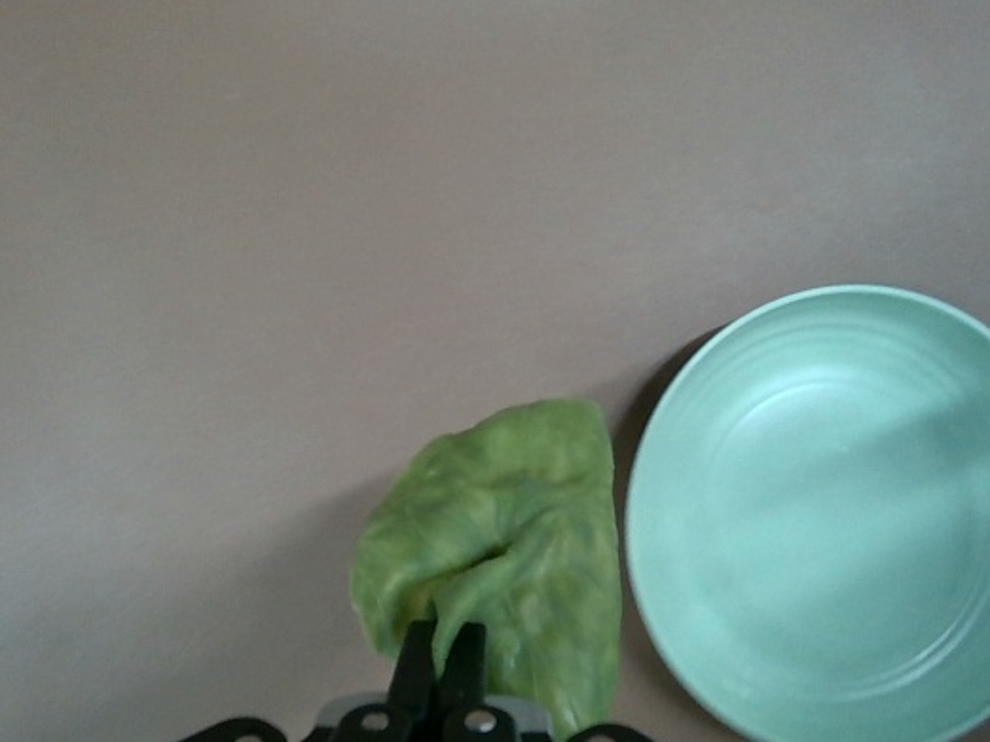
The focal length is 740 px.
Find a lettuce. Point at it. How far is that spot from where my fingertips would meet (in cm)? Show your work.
Where the fingertips would meet: pixel (445, 686), depth ~ 16.4 cm
Lettuce: pixel (495, 558), depth ~ 15.4 cm
Forward = object depth - fingertip depth = 15.4 - 16.4 = -1.0 cm
Right of the fingertips ~ 1.1 cm
Down from the fingertips ~ -3.1 cm
Distance = sqrt(forward**2 + right**2 + down**2) = sqrt((-1.0)**2 + 1.1**2 + (-3.1)**2) = 3.4 cm
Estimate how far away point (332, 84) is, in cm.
31.4
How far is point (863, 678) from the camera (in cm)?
31.2
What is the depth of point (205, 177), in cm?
30.9
